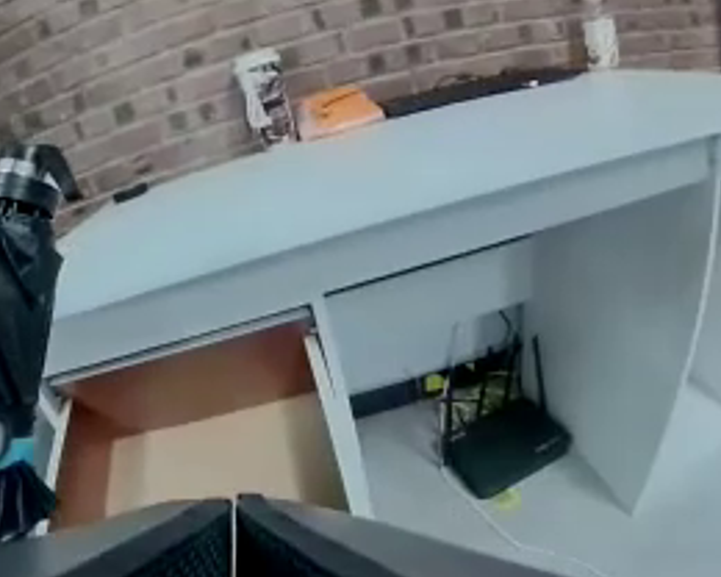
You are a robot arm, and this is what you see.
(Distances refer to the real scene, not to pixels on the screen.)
What's the as-the-crow-flies distance from pixel (79, 459) to pixel (364, 289)? Answer: About 24 in.
How far does pixel (128, 328) lie from the point of view of this shot? Answer: About 13 in.
Can you tell how far pixel (278, 481) is from the camera? Answer: About 16 in.
